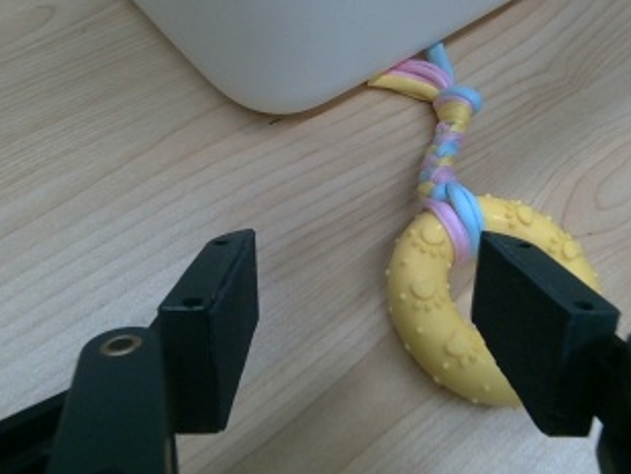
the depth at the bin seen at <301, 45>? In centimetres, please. around 14.6 cm
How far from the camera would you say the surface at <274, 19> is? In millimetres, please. around 133 mm
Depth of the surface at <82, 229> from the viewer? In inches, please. around 6.3 in
